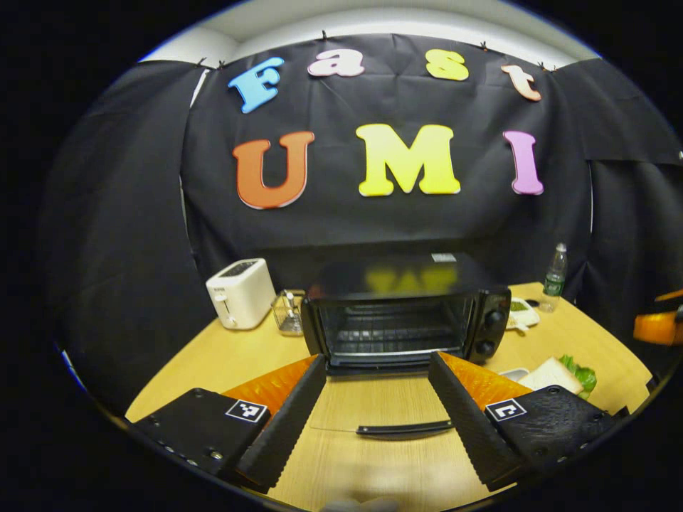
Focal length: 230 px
Pixel 366,333 and the table near 225,363 sit about 32 centimetres from each other.
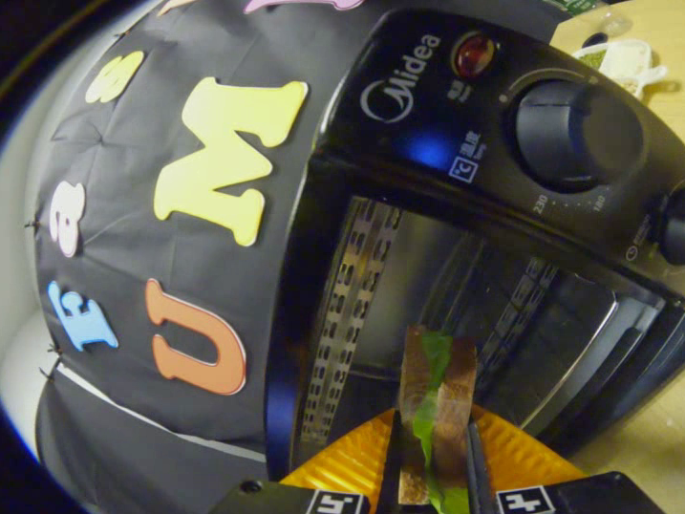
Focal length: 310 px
Pixel 203,287 and pixel 300,142 sit about 36 centimetres from each other.
